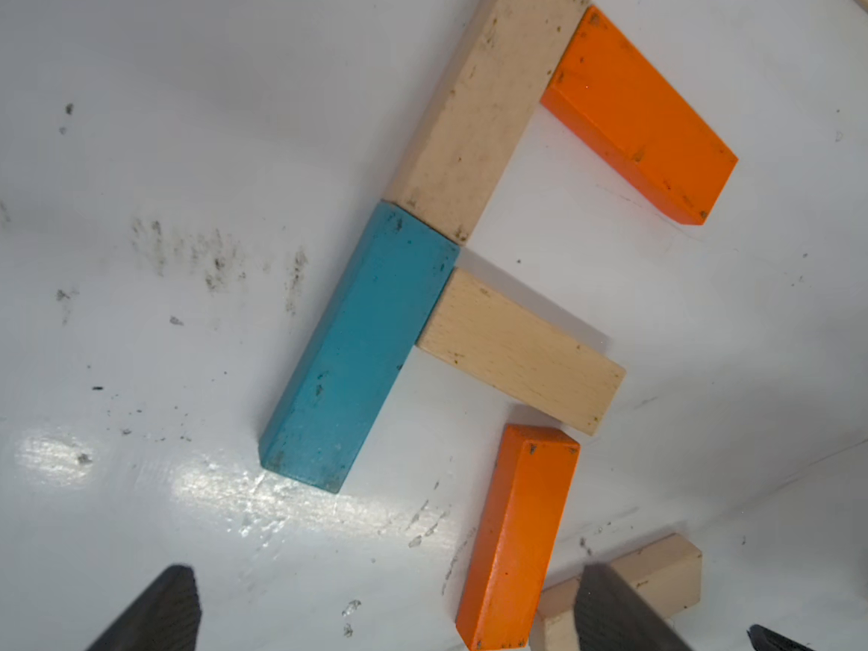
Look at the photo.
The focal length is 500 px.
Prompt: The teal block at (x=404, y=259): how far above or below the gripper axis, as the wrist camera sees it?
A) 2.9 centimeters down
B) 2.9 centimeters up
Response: B)

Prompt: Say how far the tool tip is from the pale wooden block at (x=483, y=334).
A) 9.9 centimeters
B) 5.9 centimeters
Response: A)

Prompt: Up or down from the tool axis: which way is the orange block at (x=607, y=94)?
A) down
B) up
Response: B)

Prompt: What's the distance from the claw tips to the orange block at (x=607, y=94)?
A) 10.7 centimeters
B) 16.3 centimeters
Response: B)

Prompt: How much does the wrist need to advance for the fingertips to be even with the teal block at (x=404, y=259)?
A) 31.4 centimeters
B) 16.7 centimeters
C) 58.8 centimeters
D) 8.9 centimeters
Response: D)

